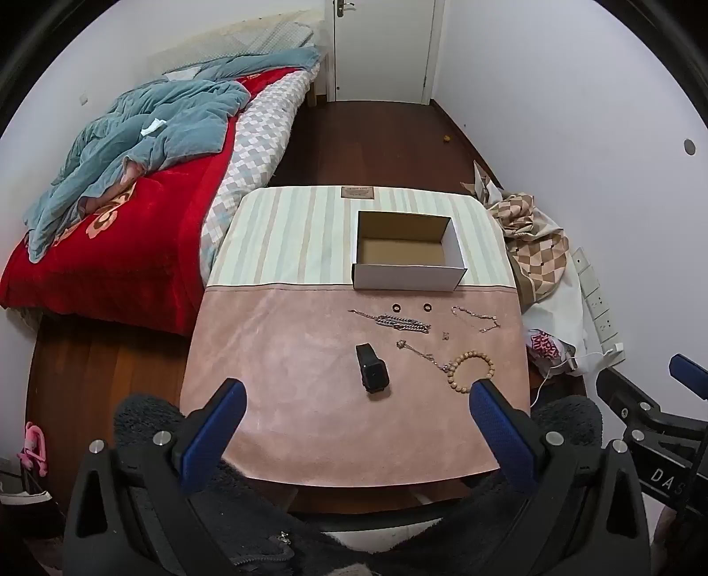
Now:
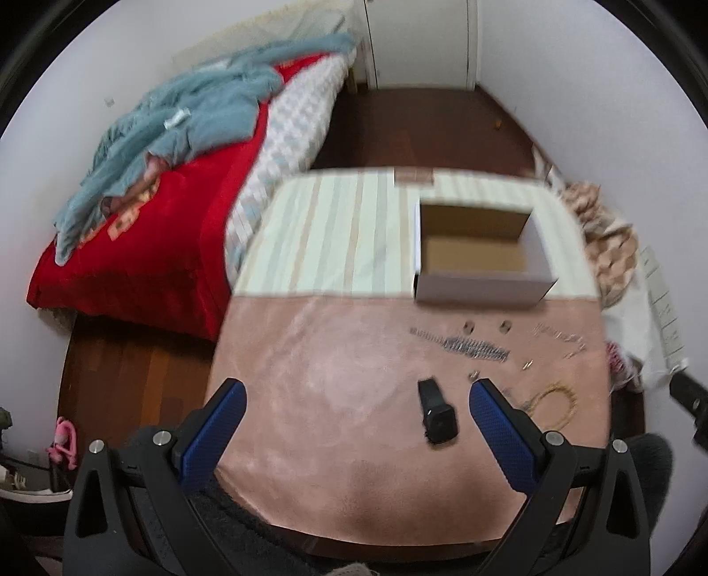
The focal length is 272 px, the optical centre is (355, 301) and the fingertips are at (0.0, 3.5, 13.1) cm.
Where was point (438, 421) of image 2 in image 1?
[371, 372]
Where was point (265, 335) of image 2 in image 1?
[235, 317]
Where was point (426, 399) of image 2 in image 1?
[362, 358]
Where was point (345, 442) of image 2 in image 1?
[301, 398]
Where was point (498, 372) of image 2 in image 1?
[421, 342]
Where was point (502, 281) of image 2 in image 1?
[422, 271]
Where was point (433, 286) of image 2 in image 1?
[367, 275]
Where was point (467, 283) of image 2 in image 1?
[393, 272]
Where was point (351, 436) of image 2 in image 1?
[305, 393]
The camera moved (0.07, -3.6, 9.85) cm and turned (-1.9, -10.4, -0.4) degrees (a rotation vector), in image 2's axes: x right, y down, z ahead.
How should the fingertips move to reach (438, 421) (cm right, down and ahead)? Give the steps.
Match in image 1: (371, 372)
Lens distortion: too large to triangulate
Estimated depth ≈ 23.9 cm
Right of the camera ≈ 8.1 cm
Down from the camera ≈ 11.7 cm
From the fingertips = (right, down, depth) - fingertips = (8.1, 11.7, 23.9) - (0.0, 3.5, 13.1) = (8.1, 8.2, 10.8) cm
Would closing now pinch that exact spot? no
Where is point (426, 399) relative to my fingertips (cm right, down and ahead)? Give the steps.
Match in image 1: (362, 358)
Lens distortion: too large to triangulate
Estimated depth ≈ 26.2 cm
Right of the camera ≈ 7.3 cm
Down from the camera ≈ 10.1 cm
From the fingertips = (right, down, depth) - fingertips = (7.3, 10.1, 26.2) - (0.0, 3.5, 13.1) = (7.3, 6.6, 13.1) cm
Would closing now pinch that exact spot? no
